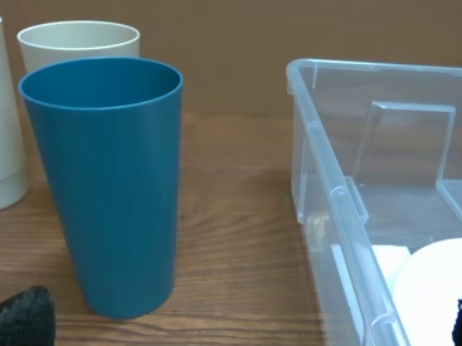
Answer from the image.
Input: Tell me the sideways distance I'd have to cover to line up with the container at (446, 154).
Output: 211 millimeters right.
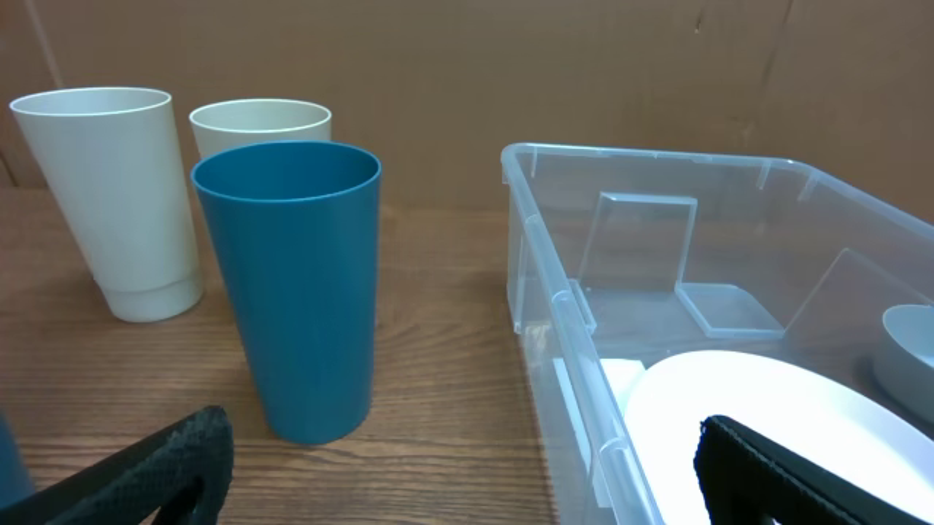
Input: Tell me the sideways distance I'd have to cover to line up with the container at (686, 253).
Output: 211 millimeters right.
